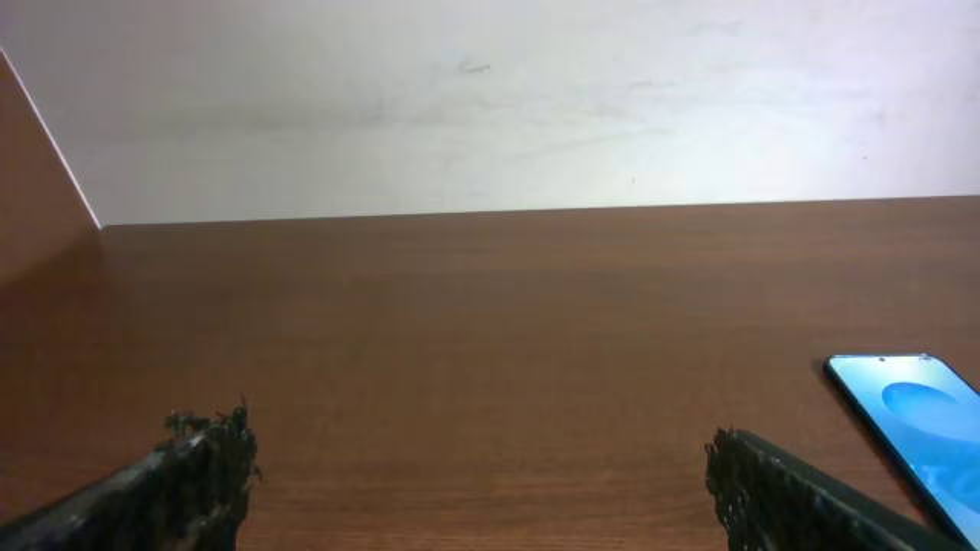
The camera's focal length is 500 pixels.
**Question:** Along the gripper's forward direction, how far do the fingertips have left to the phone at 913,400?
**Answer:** It's 17.8 cm.

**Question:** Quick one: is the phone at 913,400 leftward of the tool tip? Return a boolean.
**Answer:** false

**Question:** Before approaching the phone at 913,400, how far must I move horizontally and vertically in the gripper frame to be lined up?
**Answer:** It's 27.0 cm right and 13.7 cm down in the gripper's frame.

